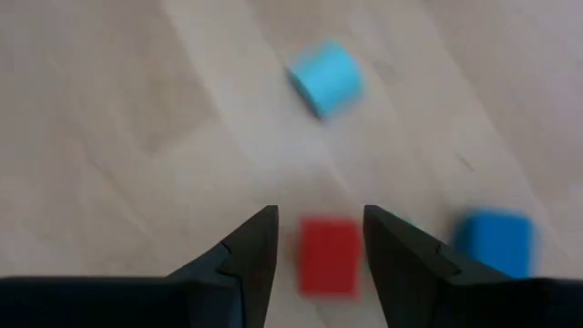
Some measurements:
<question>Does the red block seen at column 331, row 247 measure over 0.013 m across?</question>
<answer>Yes</answer>
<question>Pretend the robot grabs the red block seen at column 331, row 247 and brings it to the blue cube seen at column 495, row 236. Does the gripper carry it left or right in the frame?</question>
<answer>right</answer>
